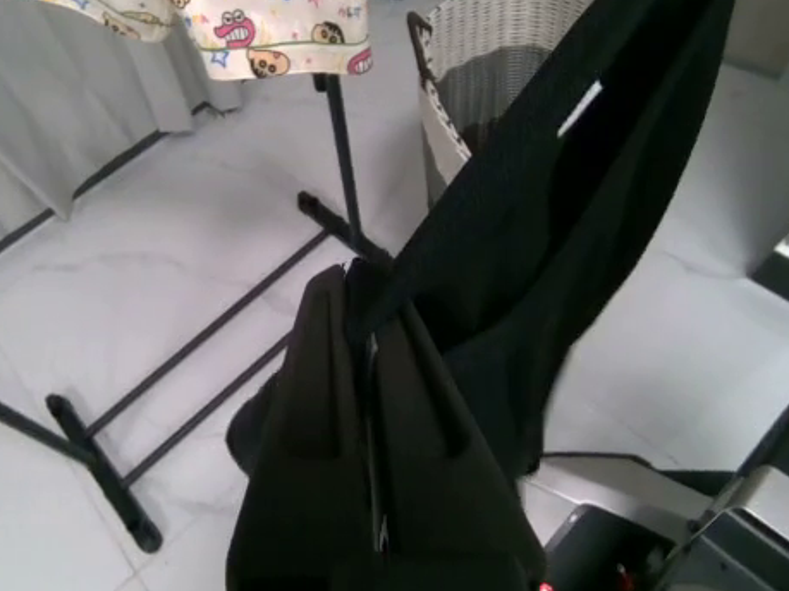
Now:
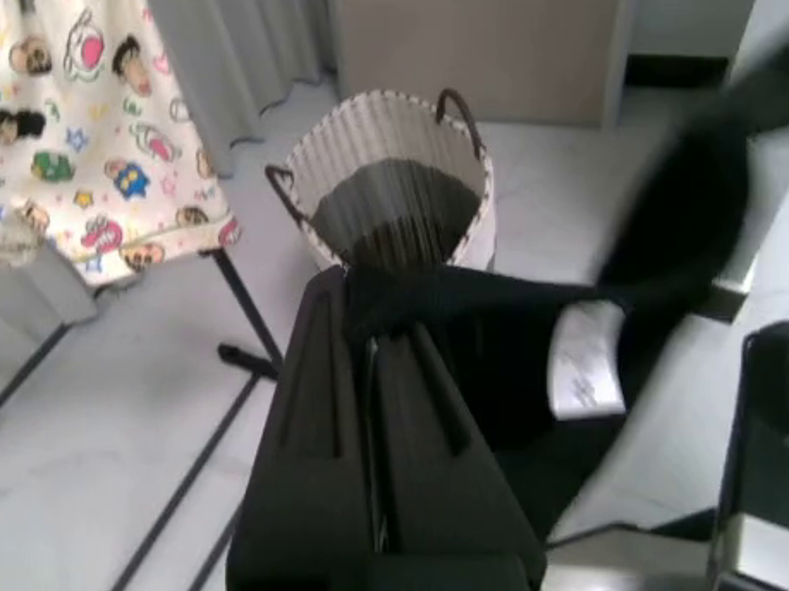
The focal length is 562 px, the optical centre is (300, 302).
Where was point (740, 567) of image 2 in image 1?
[747, 508]
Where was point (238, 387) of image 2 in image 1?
[306, 237]
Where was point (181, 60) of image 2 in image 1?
out of view
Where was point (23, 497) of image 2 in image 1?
[89, 276]
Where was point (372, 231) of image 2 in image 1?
[488, 120]
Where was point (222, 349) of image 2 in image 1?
[303, 196]
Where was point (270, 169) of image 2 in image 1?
[412, 17]
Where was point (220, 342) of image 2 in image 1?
[303, 189]
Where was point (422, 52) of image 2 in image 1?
out of view
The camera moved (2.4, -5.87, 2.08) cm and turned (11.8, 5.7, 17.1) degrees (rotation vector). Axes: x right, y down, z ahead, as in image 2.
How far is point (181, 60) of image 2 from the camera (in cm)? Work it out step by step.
In image 1: out of view, so can't triangulate
Estimated depth: about 151.9 cm
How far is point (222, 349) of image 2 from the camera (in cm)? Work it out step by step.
In image 1: (303, 196)
Lens distortion: small
Corrected for the turn = (303, 196) rotated by (-11.8, -5.7, -17.1) degrees = (234, 323)
Parallax in y = 323 - 349 = -26 px
Pixels from centre = 323 - 302 = 21 px
Depth = (focal length * move down - pixels from centre * move ahead) / parallax = (562 * (-5.87) - 21 * 2.08) / (-26) = (-3298.94 - 43.68) / (-26) = -3342.62 / (-26) = 128.6 cm
